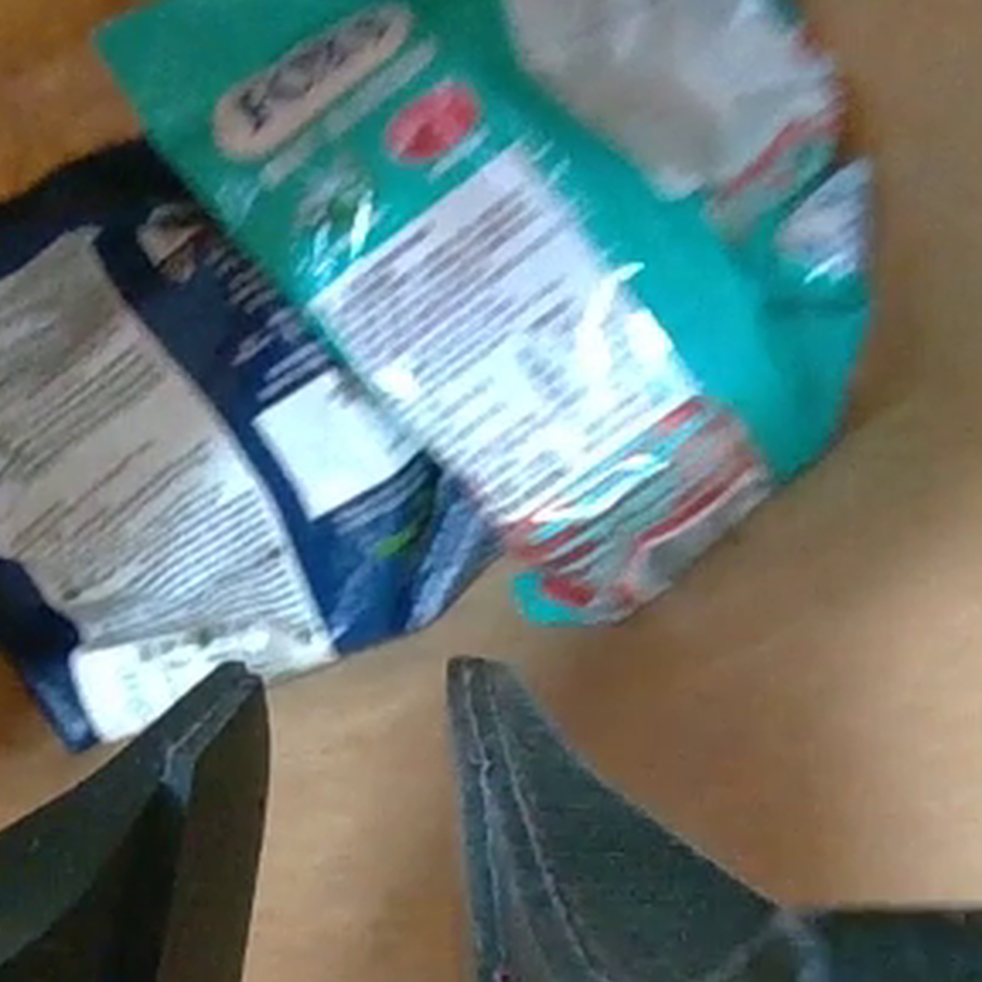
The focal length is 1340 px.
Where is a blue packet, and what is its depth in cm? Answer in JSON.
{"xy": [311, 554], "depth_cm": 27.9}
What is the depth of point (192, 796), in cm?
10.3
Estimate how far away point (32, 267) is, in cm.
28.4
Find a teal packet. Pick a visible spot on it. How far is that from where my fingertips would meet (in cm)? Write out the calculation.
Where the fingertips would meet: at (353, 689), depth ≈ 14.9 cm
Teal packet: at (516, 110), depth ≈ 25.2 cm
Ahead = object depth − fingertip depth = 25.2 − 14.9 = 10.3 cm
Right of the fingertips ≈ 2.6 cm
Down from the fingertips ≈ -9.6 cm
Total distance = √(ahead² + right² + down²) = √(10.3² + 2.6² + (-9.6)²) = 14.3 cm
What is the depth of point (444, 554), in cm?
28.5
